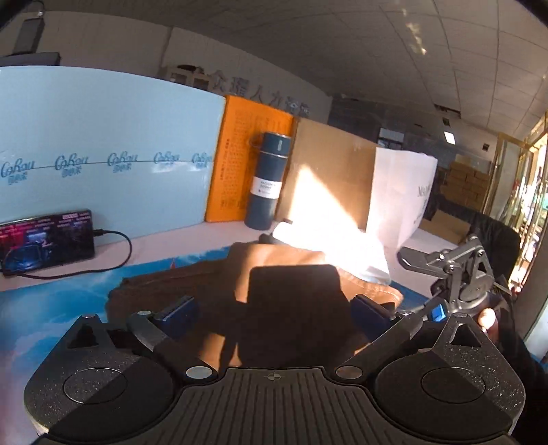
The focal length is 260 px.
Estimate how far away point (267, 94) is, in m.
4.205
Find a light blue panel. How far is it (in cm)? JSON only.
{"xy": [103, 164], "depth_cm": 29.7}
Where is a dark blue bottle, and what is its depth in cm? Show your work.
Pixel: (267, 181)
Edges: (253, 178), (281, 185)
Span in pixels = √((281 − 253)² + (185 − 178)²) = 29 px
Physical span ≈ 6.3 cm
Distance = focal length × physical span / span in pixels = 260 × 6.3 / 29 = 56.5 cm
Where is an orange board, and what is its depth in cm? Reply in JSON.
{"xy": [236, 161], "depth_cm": 53.0}
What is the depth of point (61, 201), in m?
0.256
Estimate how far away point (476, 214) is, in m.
1.384
